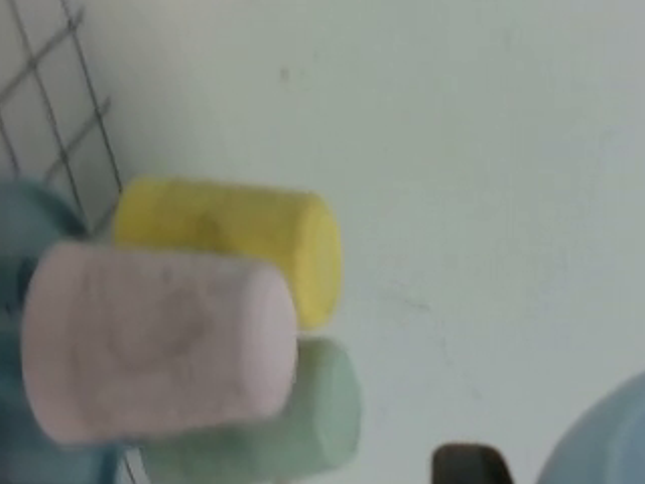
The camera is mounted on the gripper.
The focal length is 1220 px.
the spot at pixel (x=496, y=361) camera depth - 73 centimetres
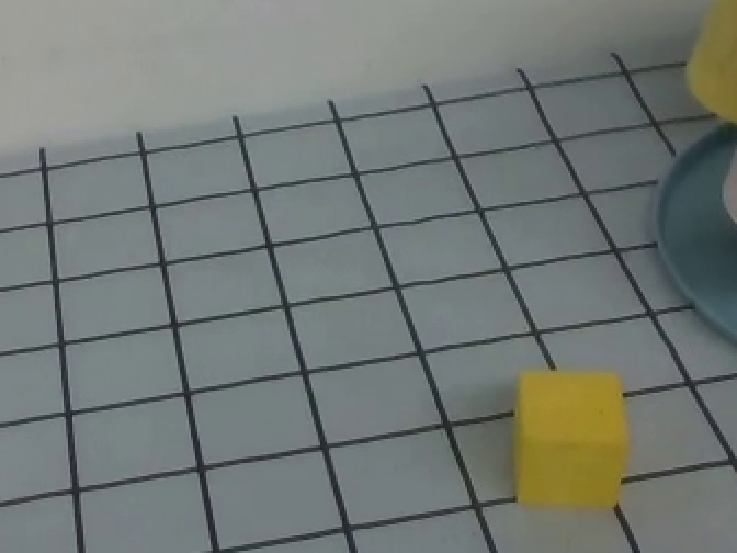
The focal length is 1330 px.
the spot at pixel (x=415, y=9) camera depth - 69 centimetres
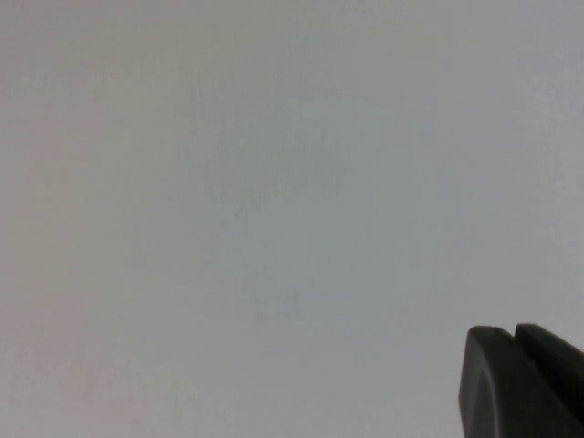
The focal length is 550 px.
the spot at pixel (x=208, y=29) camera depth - 42 centimetres
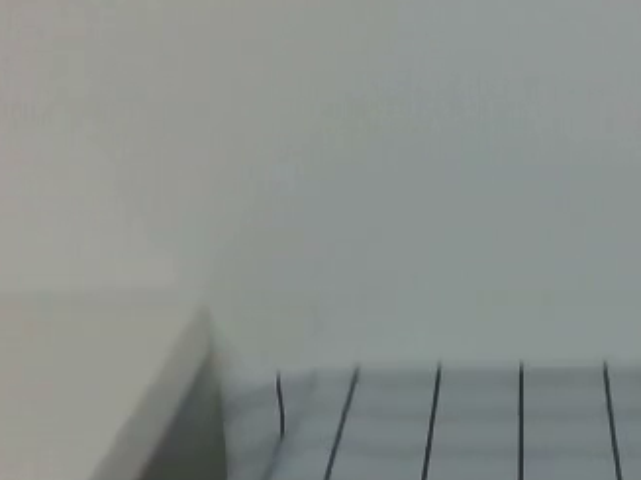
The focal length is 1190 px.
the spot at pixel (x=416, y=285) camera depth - 72 centimetres
